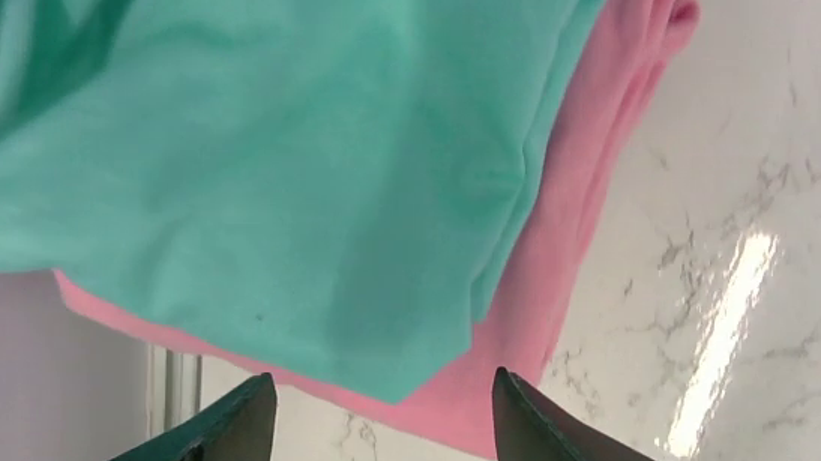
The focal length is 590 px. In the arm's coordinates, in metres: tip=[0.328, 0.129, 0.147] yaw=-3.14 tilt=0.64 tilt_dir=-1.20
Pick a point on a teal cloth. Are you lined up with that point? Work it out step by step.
Teal cloth: at (273, 150)
Spot straight below the gripper: (415, 336)
Gap right in the picture ≈ -0.043 m
Gap up in the picture ≈ 0.058 m
Picture right, in the arm's axes = (cos(yaw), sin(yaw)) = (cos(-3.14), sin(-3.14)) = (-1.000, -0.002)
Picture up, in the arm's axes = (-sin(yaw), cos(yaw)) = (0.002, -1.000)
Move = gap right × picture right + gap up × picture up = -0.043 × (-1.000, -0.002) + 0.058 × (0.002, -1.000) = (0.043, -0.058) m
Goal = tip + move = (0.328, 0.129) + (0.043, -0.058) = (0.371, 0.071) m
Length of the move = √(0.043² + (-0.058)²) = 0.072 m
Lined up (within 0.02 m)? 0.072 ≥ 0.02, so no
